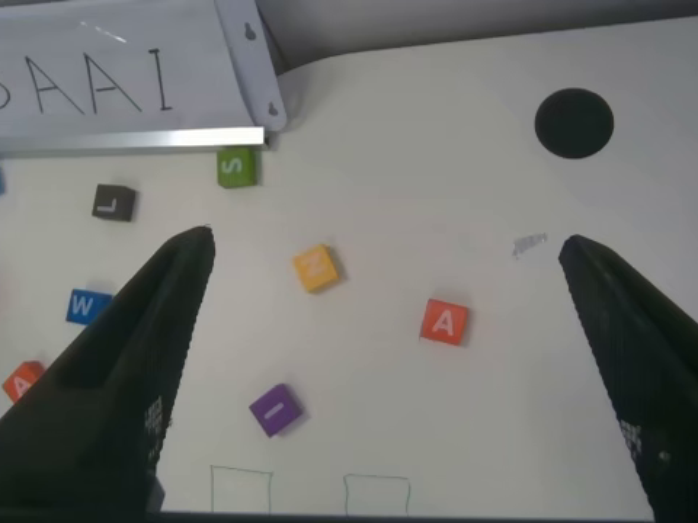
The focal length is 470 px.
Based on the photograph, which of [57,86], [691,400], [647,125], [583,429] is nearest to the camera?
[691,400]

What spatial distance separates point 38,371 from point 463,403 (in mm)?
367

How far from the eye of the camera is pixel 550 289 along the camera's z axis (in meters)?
0.359

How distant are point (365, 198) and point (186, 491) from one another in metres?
0.283

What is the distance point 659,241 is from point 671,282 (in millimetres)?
31

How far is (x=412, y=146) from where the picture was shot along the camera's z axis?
394mm

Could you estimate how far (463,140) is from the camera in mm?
388

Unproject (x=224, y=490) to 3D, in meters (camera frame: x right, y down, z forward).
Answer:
(-0.100, 0.185, 0.377)

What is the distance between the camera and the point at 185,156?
42.9 centimetres

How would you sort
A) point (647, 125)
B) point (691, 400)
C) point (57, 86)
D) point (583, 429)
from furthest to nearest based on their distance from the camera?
point (57, 86) → point (647, 125) → point (583, 429) → point (691, 400)

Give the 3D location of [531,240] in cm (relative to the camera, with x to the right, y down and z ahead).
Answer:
(14.2, -1.6, 36.7)

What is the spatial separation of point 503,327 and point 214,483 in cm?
26.3

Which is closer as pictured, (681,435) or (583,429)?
(681,435)

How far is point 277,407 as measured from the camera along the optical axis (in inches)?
14.36

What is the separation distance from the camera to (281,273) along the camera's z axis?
397 millimetres

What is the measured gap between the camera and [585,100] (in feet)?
1.228

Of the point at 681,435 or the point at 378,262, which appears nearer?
the point at 681,435

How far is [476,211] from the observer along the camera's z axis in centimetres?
37.7

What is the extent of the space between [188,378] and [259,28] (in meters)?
0.281

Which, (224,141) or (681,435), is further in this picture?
(224,141)

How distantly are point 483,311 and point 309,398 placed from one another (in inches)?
6.07

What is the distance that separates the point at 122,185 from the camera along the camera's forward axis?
1.427 feet

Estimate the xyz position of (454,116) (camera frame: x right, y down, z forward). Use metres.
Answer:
(0.088, -0.120, 0.392)
